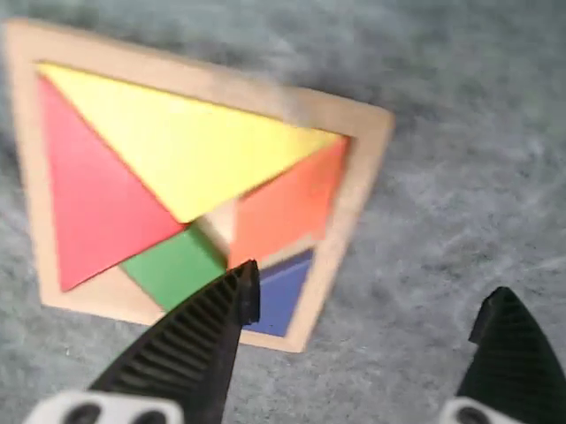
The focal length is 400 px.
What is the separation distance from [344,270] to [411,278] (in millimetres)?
31

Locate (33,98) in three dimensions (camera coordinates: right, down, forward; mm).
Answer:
(-89, -39, 138)

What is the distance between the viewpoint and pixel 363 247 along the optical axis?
6.77 inches

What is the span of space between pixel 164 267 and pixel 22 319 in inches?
3.50

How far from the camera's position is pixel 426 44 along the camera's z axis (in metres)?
0.130

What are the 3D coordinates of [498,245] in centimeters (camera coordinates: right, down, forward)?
(8.8, 1.4, 17.0)

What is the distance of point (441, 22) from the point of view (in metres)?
0.127

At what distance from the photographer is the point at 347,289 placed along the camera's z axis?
18.4cm

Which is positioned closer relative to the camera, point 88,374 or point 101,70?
point 101,70

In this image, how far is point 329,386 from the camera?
8.69 inches

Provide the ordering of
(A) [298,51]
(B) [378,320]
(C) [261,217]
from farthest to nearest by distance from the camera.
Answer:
(B) [378,320] → (C) [261,217] → (A) [298,51]

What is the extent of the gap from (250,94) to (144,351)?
8.8 centimetres

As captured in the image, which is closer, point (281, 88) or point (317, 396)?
point (281, 88)

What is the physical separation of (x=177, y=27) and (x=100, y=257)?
10.0 centimetres

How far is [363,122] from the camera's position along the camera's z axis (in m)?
0.140

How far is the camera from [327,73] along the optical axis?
0.444 feet

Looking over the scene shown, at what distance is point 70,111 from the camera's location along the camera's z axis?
140 millimetres

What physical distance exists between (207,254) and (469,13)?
12.9 cm

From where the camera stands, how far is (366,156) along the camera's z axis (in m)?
0.147

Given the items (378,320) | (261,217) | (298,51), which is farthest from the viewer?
(378,320)

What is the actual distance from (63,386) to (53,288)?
3.19 inches

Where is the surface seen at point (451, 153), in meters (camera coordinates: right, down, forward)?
(0.060, -0.022, 0.149)

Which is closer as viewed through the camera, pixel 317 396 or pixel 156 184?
pixel 156 184
